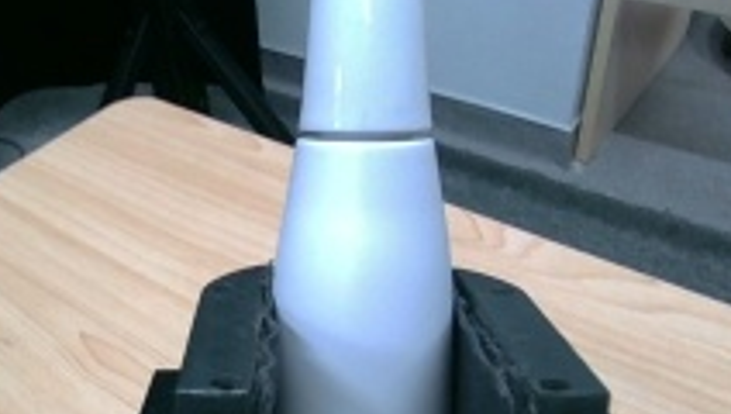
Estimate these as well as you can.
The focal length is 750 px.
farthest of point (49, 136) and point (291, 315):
point (49, 136)
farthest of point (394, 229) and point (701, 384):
point (701, 384)
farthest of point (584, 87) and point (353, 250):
point (584, 87)
